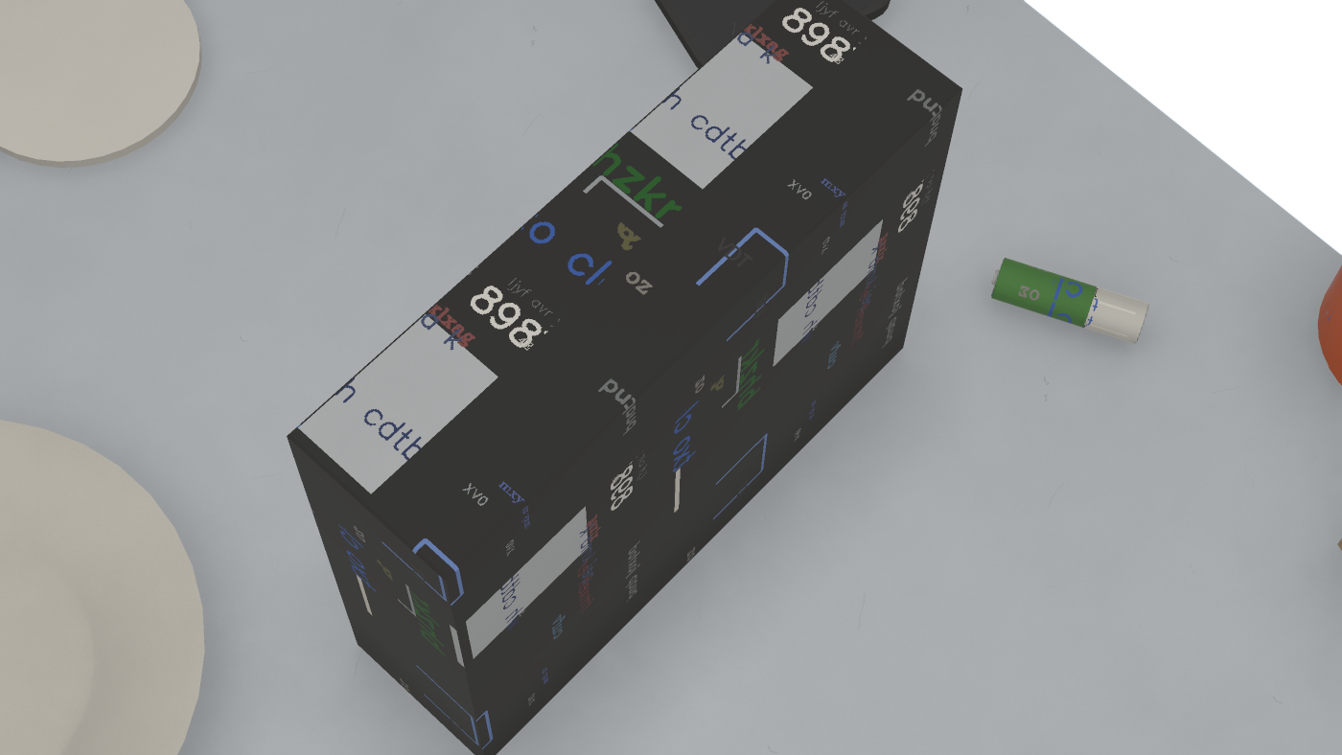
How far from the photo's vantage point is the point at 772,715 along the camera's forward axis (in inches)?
26.60

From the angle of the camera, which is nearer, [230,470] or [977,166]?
[230,470]

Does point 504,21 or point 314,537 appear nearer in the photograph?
point 314,537

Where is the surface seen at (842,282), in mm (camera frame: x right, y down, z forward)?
(49, -27, 626)

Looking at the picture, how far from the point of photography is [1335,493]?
27.99 inches

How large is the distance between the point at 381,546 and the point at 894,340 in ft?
0.73

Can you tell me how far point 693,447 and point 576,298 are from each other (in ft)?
0.24

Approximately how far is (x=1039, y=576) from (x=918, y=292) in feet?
0.35

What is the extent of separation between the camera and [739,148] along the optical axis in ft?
1.92

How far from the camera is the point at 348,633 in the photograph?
686 mm

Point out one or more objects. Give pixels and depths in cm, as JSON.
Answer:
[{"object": "battery", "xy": [1069, 300], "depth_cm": 72.6}]

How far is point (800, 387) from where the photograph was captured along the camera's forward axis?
26.20 inches

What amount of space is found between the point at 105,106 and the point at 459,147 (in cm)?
12.4

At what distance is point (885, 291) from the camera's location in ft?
2.19

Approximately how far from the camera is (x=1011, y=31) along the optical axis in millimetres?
791

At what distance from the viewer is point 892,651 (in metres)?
0.69

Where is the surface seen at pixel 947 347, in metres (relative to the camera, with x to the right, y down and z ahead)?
(0.092, -0.010, 0.733)
